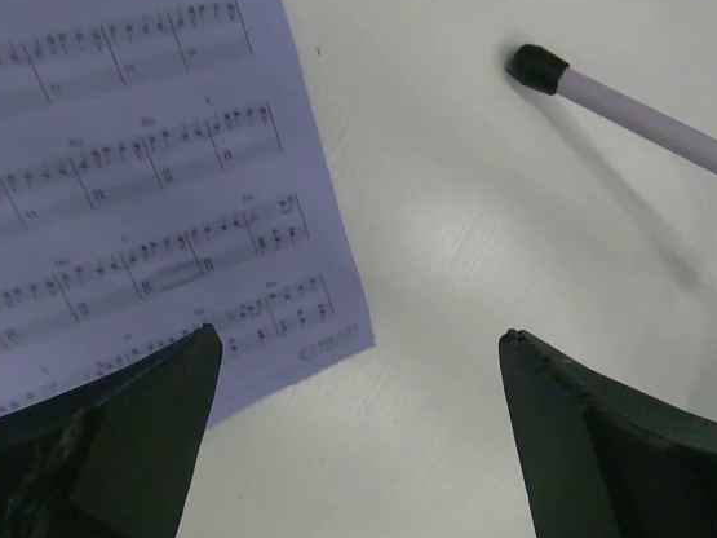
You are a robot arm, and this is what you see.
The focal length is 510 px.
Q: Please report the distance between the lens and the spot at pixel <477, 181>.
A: The depth of the spot at pixel <477, 181> is 0.274 metres.
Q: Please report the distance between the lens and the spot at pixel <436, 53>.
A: The depth of the spot at pixel <436, 53> is 0.247 metres.
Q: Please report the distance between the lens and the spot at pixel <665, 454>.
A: The depth of the spot at pixel <665, 454> is 0.062 metres.
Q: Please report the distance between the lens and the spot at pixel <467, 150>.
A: The depth of the spot at pixel <467, 150> is 0.267 metres.
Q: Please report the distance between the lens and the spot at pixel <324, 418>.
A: The depth of the spot at pixel <324, 418> is 0.277 metres.
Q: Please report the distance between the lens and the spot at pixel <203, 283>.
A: The depth of the spot at pixel <203, 283> is 0.233 metres.
